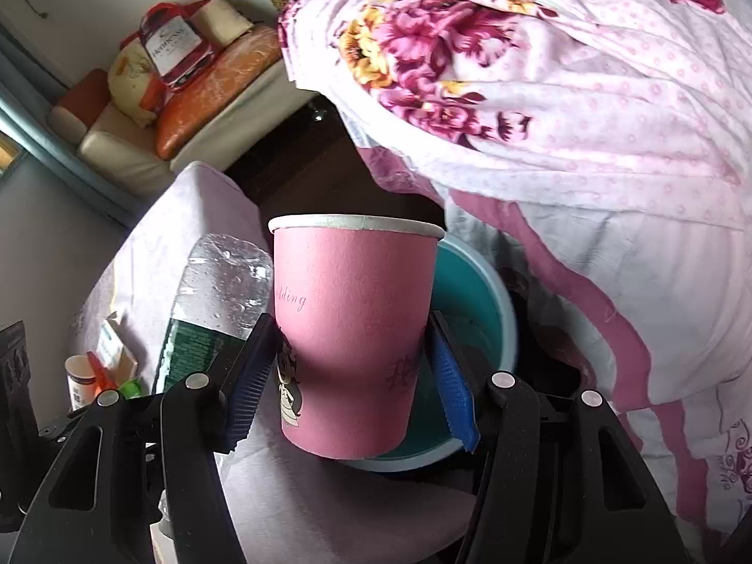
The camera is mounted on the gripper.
The distance between the lens and the sofa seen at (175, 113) is 1.041 meters.
The upright pink paper cup has a width of 0.048 meters.
Relative to the camera, the upright pink paper cup sits at a depth of 0.091 meters.
Of the carton and the floral quilt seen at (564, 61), the more remote from the camera is the carton.
